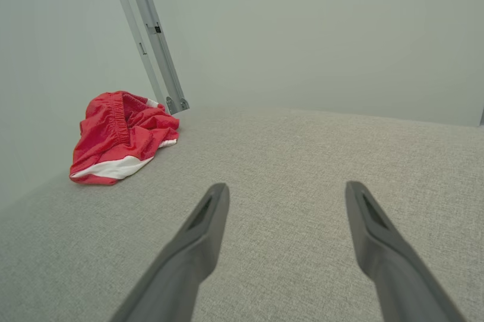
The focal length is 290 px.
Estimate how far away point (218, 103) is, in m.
1.046
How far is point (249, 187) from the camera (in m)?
0.329
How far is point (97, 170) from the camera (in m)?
0.396
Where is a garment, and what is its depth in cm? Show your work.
Position in the image: (119, 135)
Opposite edges: (80, 132), (157, 150)
Span in pixels = sqrt((157 - 80)**2 + (150 - 132)**2) = 79 px
True span ~ 11.9 cm
Depth = focal length * true span / span in pixels = 290 * 11.9 / 79 = 43.7 cm
